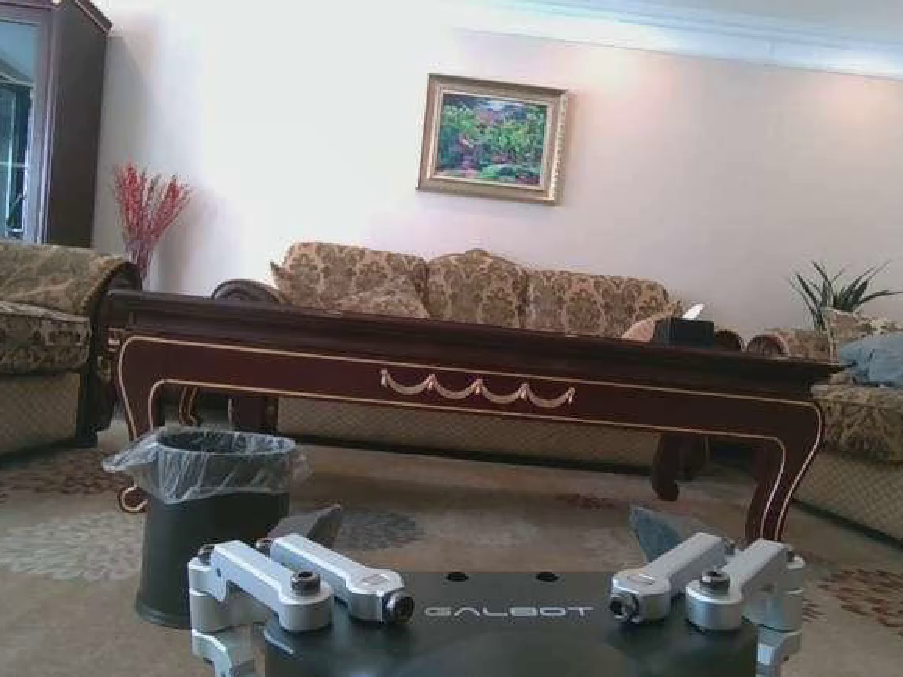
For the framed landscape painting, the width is 0.8 meters.
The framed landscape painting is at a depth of 3.4 meters.
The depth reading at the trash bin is 0.9 meters.
